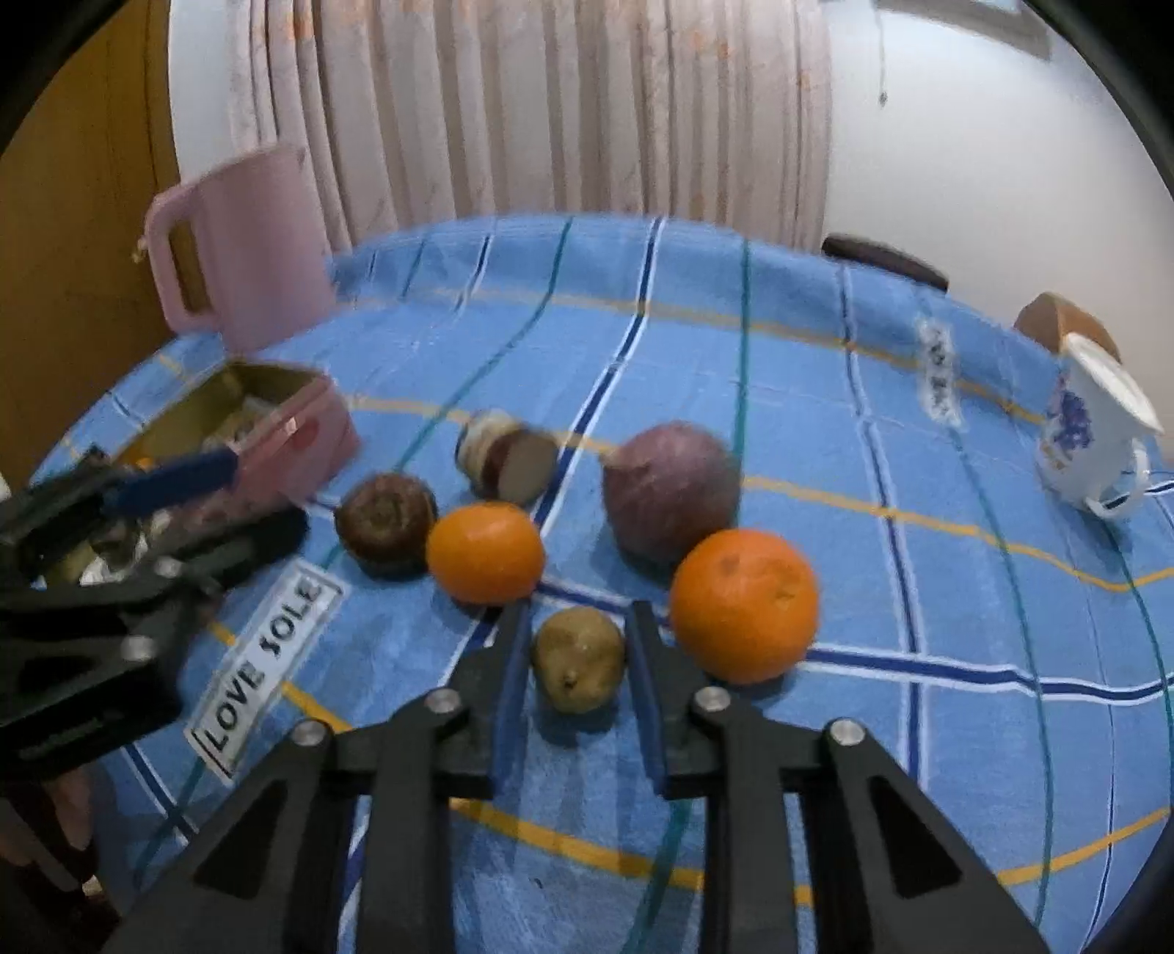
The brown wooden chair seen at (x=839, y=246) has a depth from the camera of 55.8 inches.
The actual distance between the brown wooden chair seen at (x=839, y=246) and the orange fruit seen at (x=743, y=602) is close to 79.5 inches.
